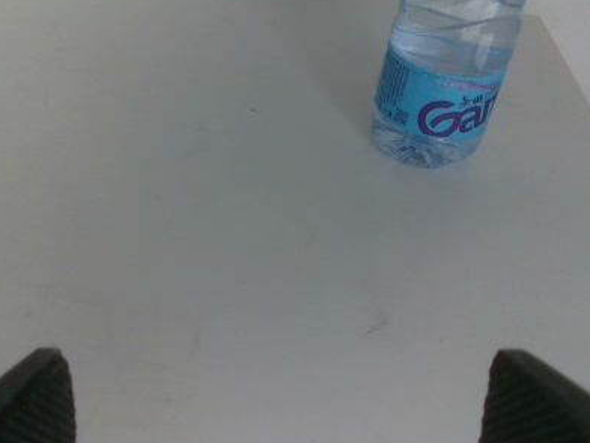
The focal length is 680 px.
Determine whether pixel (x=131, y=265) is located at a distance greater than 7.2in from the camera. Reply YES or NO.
YES
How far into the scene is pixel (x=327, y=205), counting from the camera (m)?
0.368m
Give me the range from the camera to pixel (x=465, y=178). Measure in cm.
40.8cm
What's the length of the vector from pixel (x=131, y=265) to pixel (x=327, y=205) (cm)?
11.3cm
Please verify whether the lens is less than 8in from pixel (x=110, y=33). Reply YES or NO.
NO
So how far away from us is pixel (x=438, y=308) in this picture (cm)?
32.2cm
